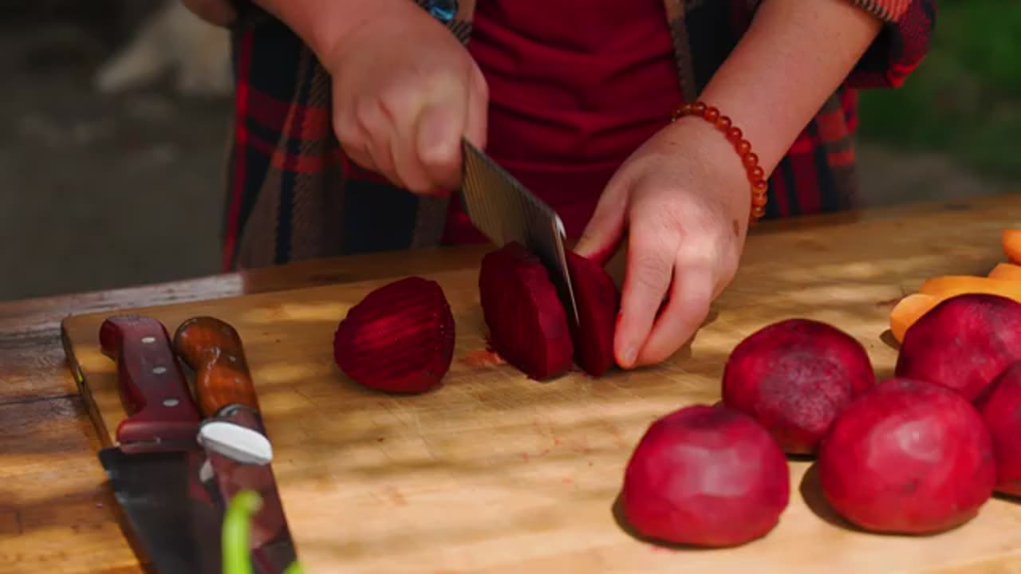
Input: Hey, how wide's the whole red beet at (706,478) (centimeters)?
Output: Roughly 7.3 centimeters.
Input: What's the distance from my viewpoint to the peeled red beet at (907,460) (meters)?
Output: Roughly 0.992 meters.
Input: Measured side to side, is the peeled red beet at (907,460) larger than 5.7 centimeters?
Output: Yes.
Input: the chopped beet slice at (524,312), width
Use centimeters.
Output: Roughly 4.0 centimeters.
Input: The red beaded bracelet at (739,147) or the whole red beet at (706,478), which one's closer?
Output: The whole red beet.
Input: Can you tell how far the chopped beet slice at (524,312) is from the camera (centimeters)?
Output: Roughly 117.2 centimeters.
